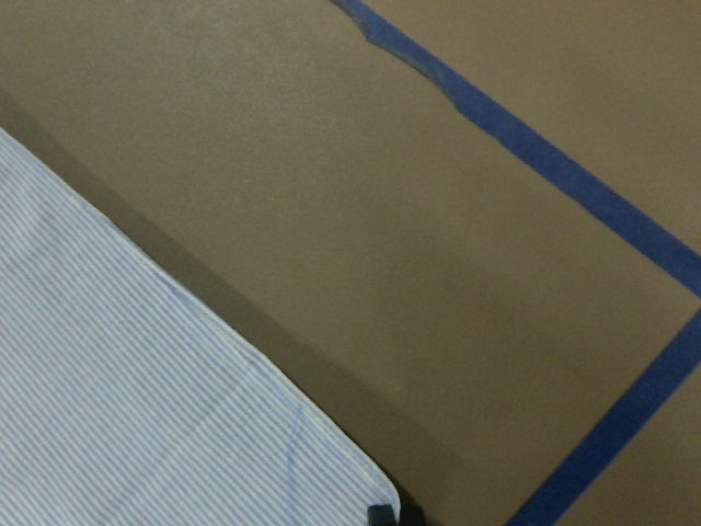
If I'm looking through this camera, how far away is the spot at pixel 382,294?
170mm
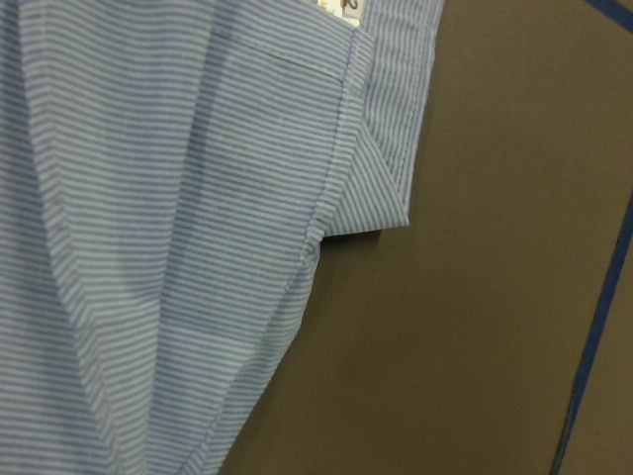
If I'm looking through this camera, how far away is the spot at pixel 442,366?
220mm
